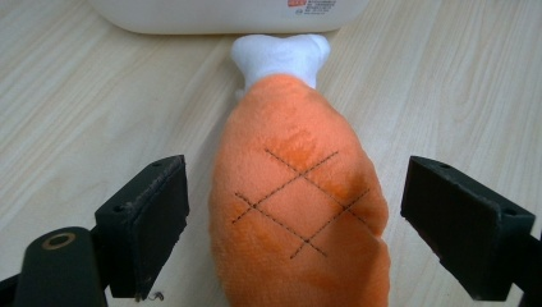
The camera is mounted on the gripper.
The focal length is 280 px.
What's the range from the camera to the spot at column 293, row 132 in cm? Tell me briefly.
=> It's 11.4cm away.
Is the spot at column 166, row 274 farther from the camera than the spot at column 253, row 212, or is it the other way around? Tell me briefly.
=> That would be the spot at column 166, row 274.
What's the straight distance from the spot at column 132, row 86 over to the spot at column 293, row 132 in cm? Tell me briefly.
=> Roughly 10.6cm in a straight line.
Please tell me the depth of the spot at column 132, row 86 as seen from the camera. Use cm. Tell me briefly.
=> 16.2cm.
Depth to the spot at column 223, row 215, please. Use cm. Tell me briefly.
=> 10.8cm.
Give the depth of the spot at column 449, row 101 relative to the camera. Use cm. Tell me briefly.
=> 18.6cm.
